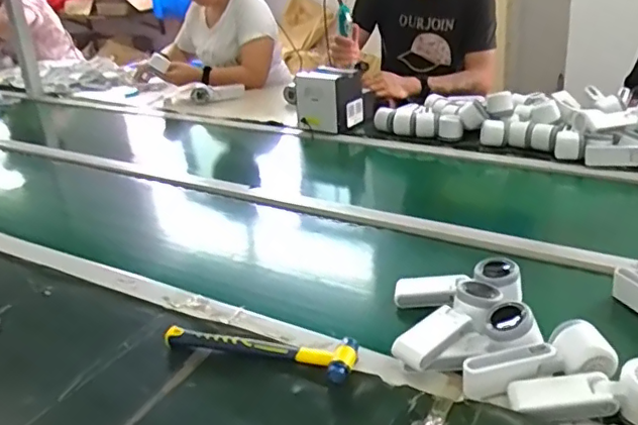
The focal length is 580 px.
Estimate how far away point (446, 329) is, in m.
0.682
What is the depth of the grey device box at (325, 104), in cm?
152.8
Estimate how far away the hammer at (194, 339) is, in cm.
72.4
